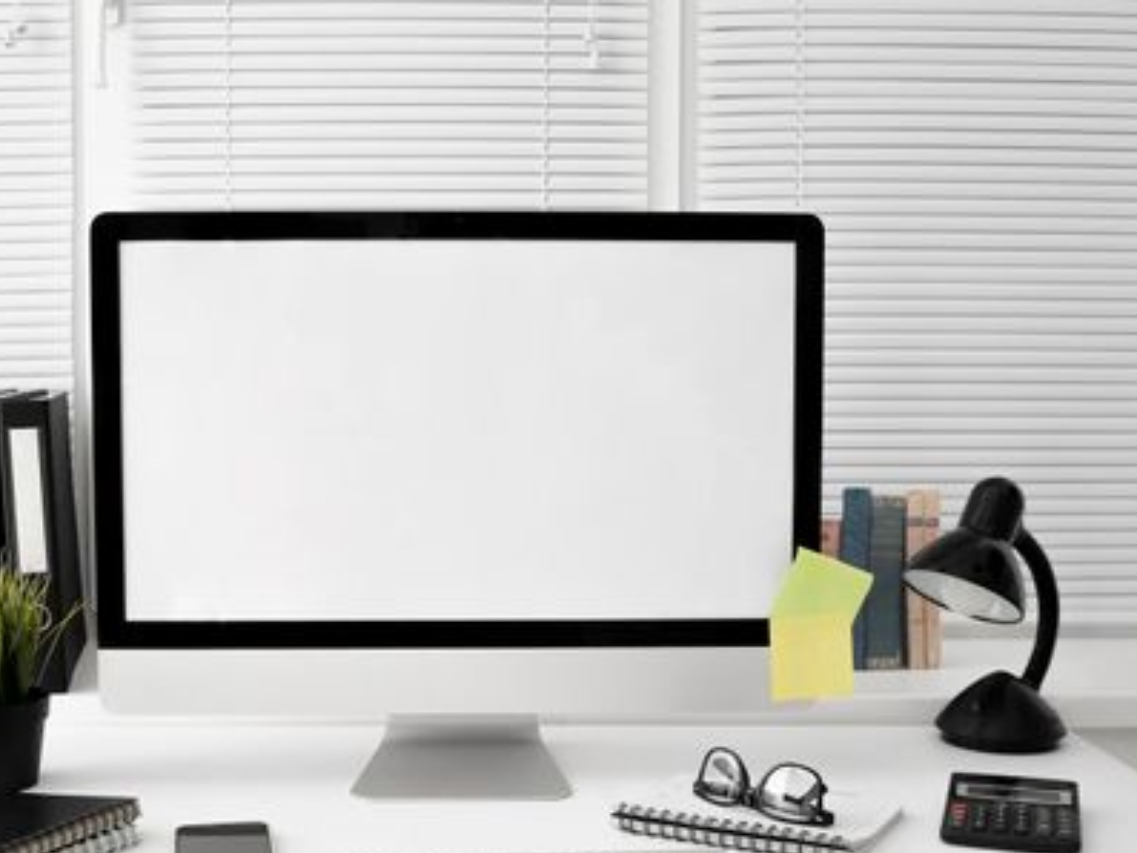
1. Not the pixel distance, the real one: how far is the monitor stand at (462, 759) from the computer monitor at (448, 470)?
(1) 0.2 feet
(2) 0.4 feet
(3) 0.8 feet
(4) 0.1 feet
3
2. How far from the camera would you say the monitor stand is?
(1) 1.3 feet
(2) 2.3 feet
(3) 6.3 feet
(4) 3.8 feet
3
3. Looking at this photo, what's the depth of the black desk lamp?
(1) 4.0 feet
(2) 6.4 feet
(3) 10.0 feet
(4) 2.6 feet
2
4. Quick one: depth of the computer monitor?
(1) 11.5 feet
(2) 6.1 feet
2
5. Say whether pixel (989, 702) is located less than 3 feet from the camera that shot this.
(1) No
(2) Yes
1
